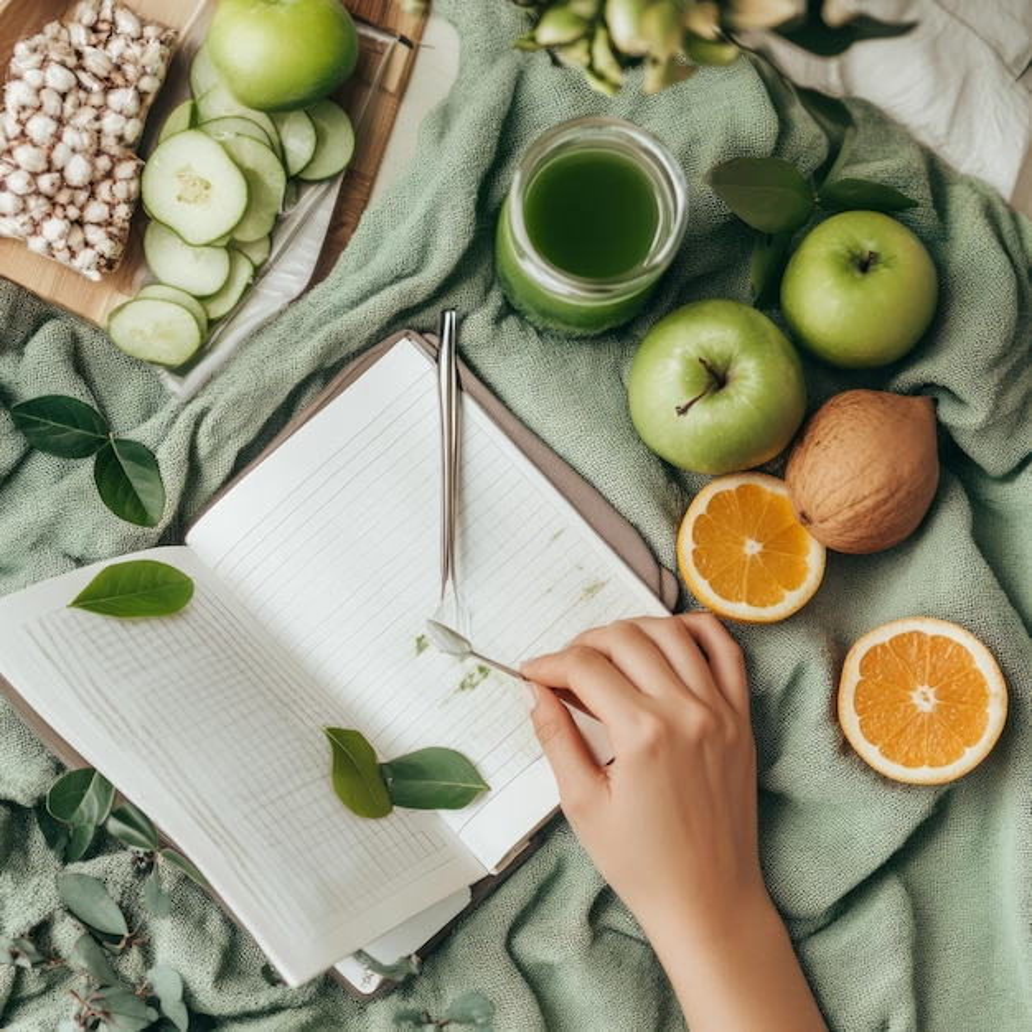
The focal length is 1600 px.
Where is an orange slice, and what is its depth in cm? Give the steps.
Position in the image: (922, 699)
Endpoints: (849, 650), (989, 749)
Apparent span = √((989 − 849)² + (749 − 650)²) = 171 px
Physical span ≈ 7.1 cm
Depth = focal length × physical span ÷ apparent span = 1600 × 7.1 ÷ 171 = 66.4 cm
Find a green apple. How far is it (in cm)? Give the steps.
Position in the image: (716, 388)
Endpoints: (630, 371), (805, 404)
Apparent span = √((805 − 630)² + (404 − 371)²) = 178 px
Physical span ≈ 7.3 cm
Depth = focal length × physical span ÷ apparent span = 1600 × 7.3 ÷ 178 = 65.6 cm
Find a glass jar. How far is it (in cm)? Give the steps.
Position in the image: (589, 225)
Endpoints: (544, 327), (633, 124)
Apparent span = √((633 − 544)² + (327 − 124)²) = 222 px
Physical span ≈ 9.3 cm
Depth = focal length × physical span ÷ apparent span = 1600 × 9.3 ÷ 222 = 67.0 cm
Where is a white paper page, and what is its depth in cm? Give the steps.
Position in the image: (386, 572)
Endpoints: (307, 424), (554, 805)
Apparent span = √((554 − 307)² + (805 − 424)²) = 454 px
Physical span ≈ 19.8 cm
Depth = focal length × physical span ÷ apparent span = 1600 × 19.8 ÷ 454 = 69.8 cm
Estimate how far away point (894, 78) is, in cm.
75.2
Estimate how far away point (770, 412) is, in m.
0.648
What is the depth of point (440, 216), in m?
0.703
